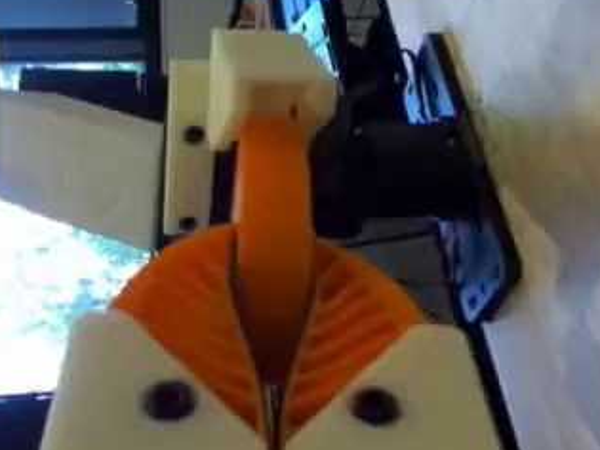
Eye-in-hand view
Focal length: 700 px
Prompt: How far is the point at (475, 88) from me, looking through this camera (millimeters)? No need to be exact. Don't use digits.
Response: four hundred fifty-one millimetres

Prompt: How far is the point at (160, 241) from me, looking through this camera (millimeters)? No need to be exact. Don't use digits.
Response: three hundred seven millimetres

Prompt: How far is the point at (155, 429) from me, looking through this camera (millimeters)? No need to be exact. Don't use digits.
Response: one hundred twenty-two millimetres

